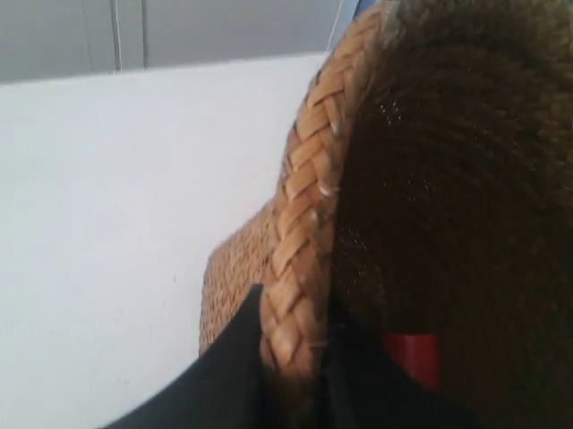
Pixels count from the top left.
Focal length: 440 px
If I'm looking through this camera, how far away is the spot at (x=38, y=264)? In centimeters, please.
42.5 centimeters.
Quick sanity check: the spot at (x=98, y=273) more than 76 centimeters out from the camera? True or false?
False.
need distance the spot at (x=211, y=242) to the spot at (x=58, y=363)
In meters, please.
0.179 meters.
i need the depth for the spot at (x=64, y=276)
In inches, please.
16.6 inches.
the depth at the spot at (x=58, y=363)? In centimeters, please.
36.9 centimeters.
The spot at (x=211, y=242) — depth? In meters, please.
0.483 meters.
